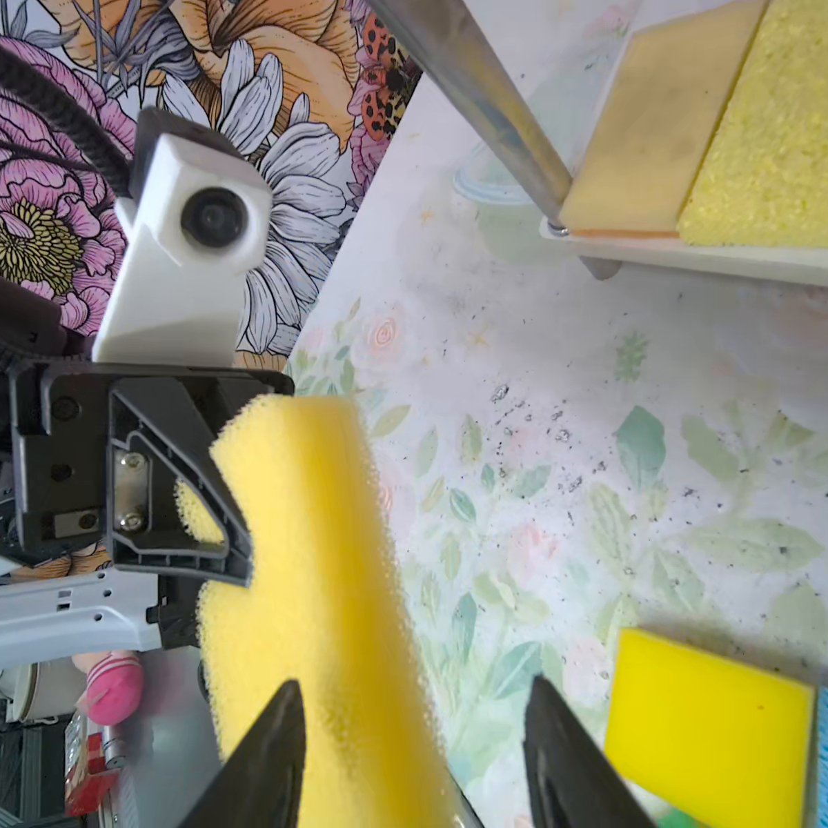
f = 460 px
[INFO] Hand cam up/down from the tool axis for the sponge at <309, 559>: up
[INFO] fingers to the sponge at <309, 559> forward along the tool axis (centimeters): 2.4
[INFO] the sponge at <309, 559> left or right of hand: left
